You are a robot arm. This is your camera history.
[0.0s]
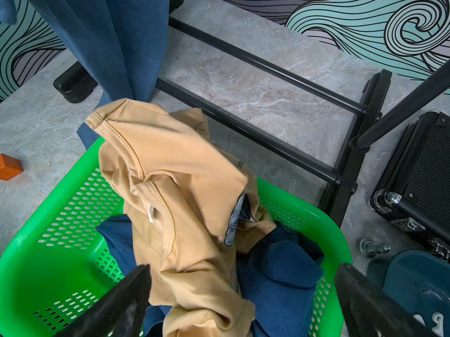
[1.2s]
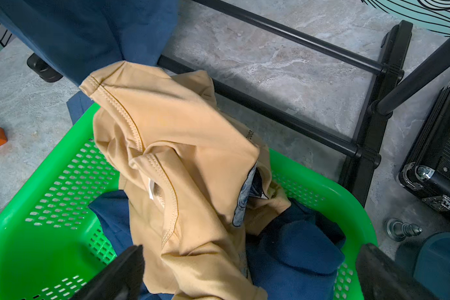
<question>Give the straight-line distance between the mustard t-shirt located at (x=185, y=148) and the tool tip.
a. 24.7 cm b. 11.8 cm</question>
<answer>b</answer>
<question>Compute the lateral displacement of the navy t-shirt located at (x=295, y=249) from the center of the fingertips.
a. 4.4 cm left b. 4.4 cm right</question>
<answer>b</answer>
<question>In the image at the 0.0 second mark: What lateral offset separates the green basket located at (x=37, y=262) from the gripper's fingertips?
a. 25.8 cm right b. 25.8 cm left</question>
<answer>b</answer>
